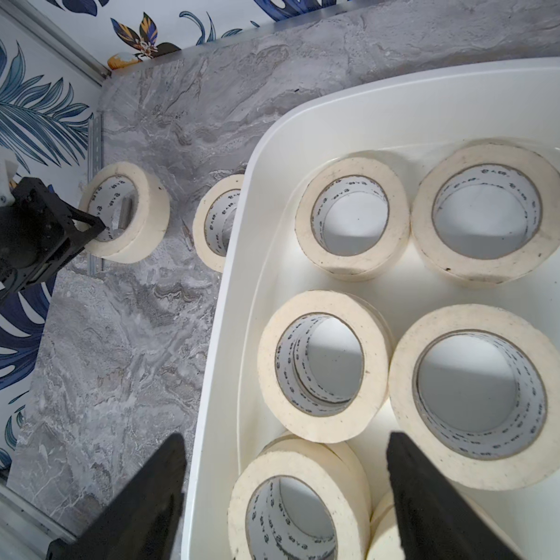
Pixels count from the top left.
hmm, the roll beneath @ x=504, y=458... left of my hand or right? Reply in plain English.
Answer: It's right for the roll beneath @ x=504, y=458.
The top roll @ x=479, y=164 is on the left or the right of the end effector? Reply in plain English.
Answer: For the top roll @ x=479, y=164, it's right.
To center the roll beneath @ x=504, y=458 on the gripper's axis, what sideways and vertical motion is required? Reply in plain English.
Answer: It's 14.2 cm right and 10.7 cm down.
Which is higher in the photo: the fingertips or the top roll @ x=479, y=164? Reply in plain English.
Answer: In the photo, the top roll @ x=479, y=164 appears higher than the fingertips.
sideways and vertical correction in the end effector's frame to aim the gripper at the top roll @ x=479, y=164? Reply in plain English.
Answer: You'd move 17.0 cm right and 4.4 cm up.
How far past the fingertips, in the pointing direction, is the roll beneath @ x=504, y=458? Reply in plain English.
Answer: Looks like 7.4 cm.
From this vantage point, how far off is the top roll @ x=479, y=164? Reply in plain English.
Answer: About 28.4 cm.
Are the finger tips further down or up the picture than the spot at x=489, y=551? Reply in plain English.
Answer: In the picture, the finger tips appear further up.
